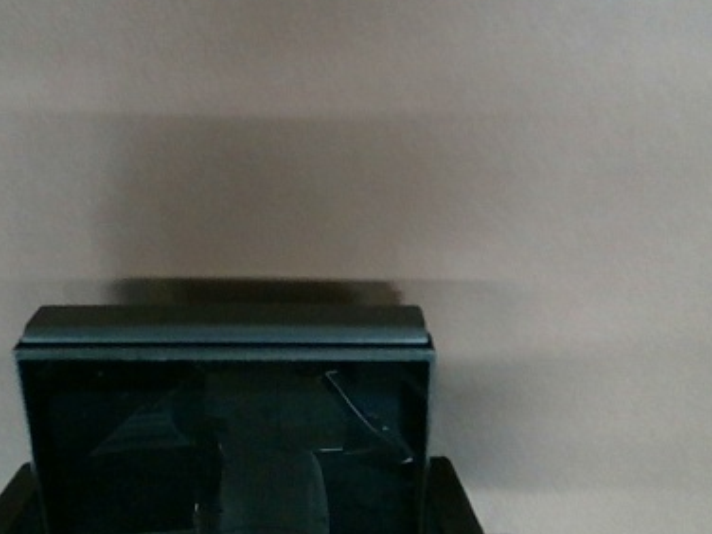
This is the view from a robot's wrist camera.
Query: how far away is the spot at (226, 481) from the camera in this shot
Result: about 13.0 centimeters
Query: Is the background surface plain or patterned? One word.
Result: Plain
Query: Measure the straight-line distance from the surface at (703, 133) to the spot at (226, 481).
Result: about 10.3 centimeters
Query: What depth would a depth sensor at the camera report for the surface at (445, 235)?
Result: about 14.0 centimeters
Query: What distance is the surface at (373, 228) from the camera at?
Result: about 13.9 centimeters
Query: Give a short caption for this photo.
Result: Dark glossy device against a plain pale surface
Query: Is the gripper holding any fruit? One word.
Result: No
